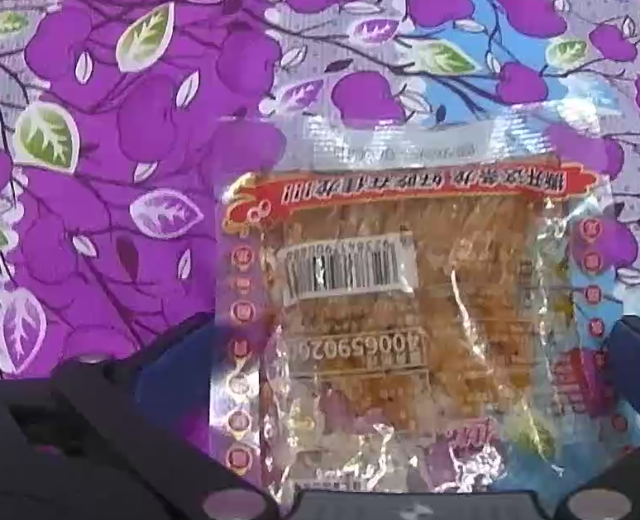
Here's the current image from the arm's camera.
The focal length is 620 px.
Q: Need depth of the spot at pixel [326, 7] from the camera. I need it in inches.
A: About 7.5in.
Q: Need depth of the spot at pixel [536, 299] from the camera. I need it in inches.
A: About 5.8in.
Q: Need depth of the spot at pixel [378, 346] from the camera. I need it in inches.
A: About 5.7in.
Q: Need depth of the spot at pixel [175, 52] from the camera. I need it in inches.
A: About 7.3in.
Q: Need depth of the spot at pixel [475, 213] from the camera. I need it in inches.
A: About 6.0in.
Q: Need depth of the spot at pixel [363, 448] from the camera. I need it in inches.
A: About 5.5in.
